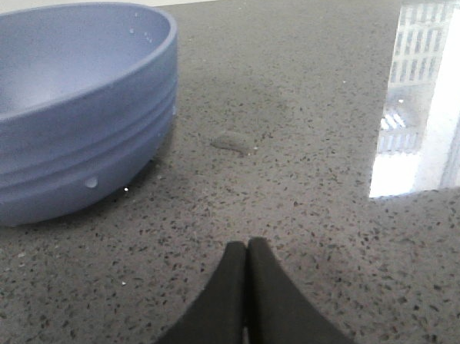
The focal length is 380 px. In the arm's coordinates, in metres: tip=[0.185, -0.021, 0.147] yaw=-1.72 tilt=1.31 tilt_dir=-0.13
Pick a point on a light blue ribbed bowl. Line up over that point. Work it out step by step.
Light blue ribbed bowl: pixel (73, 104)
Where the gripper would land: (260, 324)
Offset right in the image ≈ -0.054 m
Offset up in the image ≈ 0.037 m
Image right, in the arm's axes = (cos(yaw), sin(yaw)) = (cos(-1.72), sin(-1.72)) = (-0.149, -0.989)
Image up, in the arm's axes = (-sin(yaw), cos(yaw)) = (0.989, -0.149)
Move = offset right · image right + offset up · image up = -0.054 · (-0.149, -0.989) + 0.037 · (0.989, -0.149) = (0.045, 0.048) m
Target = tip + move = (0.185, -0.021) + (0.045, 0.048) = (0.230, 0.027) m
Distance to move = √(0.045² + 0.048²) = 0.066 m
Lined up already (within 0.02 m)? 0.066 ≥ 0.02, so no
